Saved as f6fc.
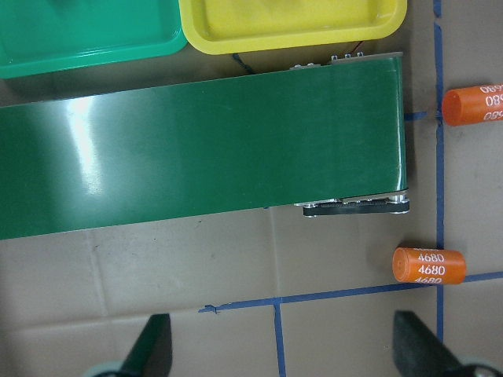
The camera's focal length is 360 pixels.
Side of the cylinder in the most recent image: right.
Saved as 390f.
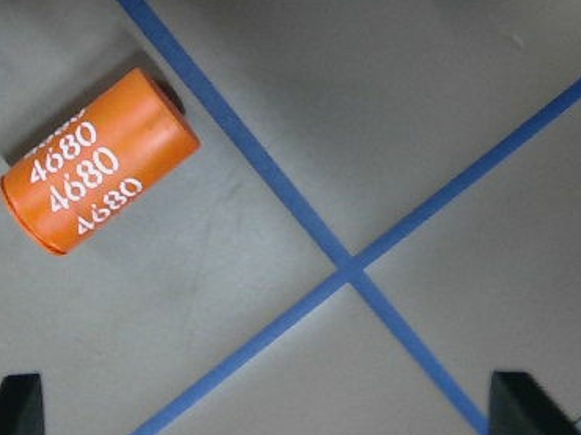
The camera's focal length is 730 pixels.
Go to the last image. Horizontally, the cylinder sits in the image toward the left.
